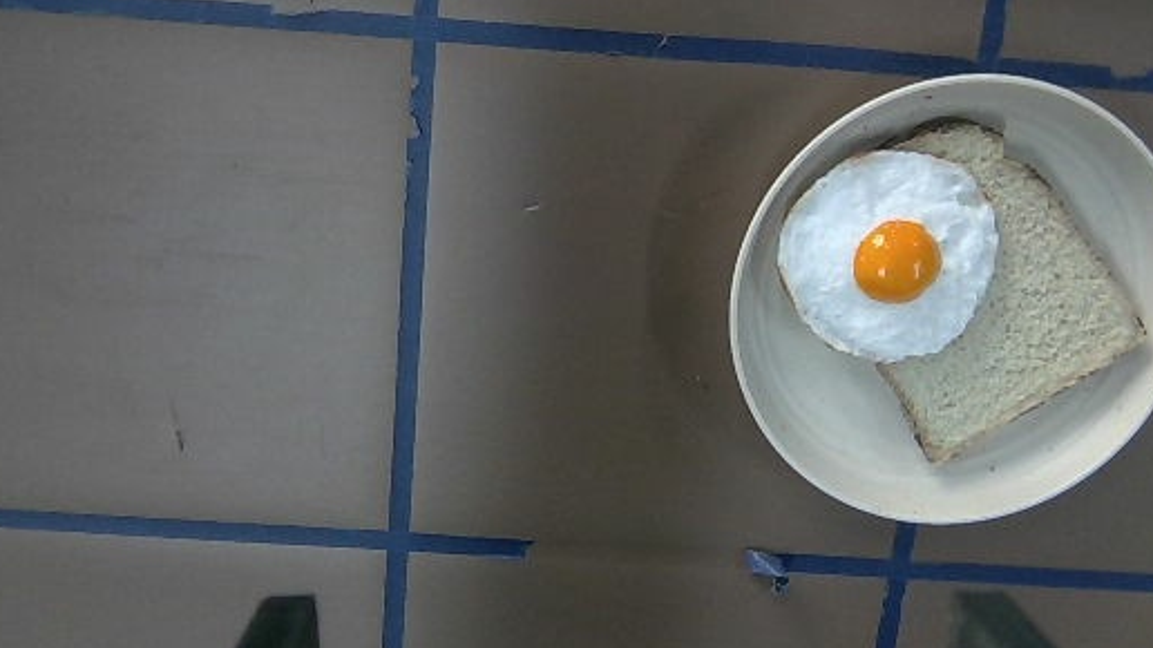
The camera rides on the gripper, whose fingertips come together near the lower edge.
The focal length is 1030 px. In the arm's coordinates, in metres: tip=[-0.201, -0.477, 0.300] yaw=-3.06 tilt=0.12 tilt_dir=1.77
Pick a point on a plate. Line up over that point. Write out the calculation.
Plate: pixel (823, 403)
Where the gripper would land: (563, 225)
Offset right in the image ≈ 0.119 m
Offset up in the image ≈ -0.082 m
Image right, in the arm's axes = (cos(yaw), sin(yaw)) = (cos(-3.06), sin(-3.06)) = (-0.997, -0.082)
Image up, in the arm's axes = (-sin(yaw), cos(yaw)) = (0.082, -0.997)
Move = offset right × image right + offset up × image up = 0.119 × (-0.997, -0.082) + (-0.082) × (0.082, -0.997) = (-0.125, 0.072) m
Target = tip + move = (-0.201, -0.477) + (-0.125, 0.072) = (-0.326, -0.405) m
Distance to move = √((-0.125)² + 0.072²) = 0.144 m
Lined up already (within 0.02 m)? 0.144 ≥ 0.02, so no
